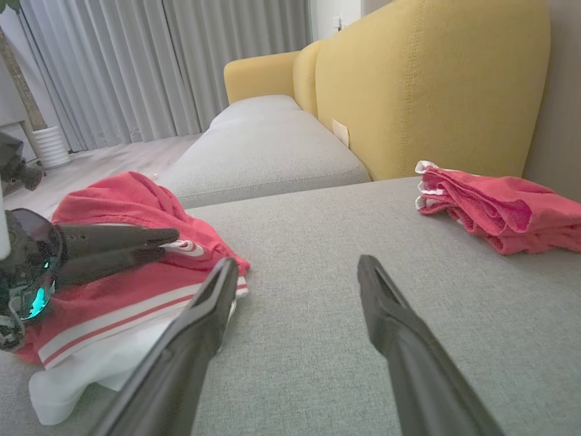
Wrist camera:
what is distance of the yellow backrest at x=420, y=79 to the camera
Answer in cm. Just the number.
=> 56.1
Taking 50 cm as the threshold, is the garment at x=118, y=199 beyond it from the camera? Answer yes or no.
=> No.
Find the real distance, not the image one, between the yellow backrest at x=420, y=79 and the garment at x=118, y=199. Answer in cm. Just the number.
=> 54.6
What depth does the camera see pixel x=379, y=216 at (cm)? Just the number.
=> 37.2
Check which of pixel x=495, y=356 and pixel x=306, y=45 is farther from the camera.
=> pixel x=306, y=45
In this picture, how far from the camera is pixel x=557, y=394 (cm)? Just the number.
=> 16.7
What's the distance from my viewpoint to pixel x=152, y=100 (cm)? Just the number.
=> 355.9
